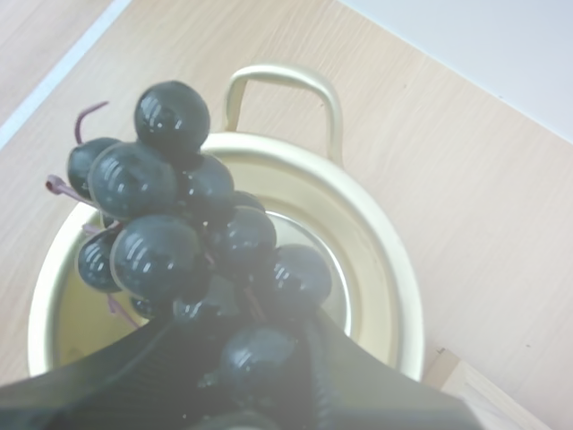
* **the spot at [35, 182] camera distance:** 237 millimeters.
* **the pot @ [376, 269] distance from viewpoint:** 141 millimeters.
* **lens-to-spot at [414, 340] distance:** 130 millimeters.
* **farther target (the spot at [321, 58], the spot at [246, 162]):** The spot at [321, 58].
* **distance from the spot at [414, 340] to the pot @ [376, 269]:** 30 millimeters.
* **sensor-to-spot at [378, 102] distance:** 226 millimeters.
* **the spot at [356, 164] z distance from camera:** 220 millimeters.
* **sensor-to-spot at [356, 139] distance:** 223 millimeters.
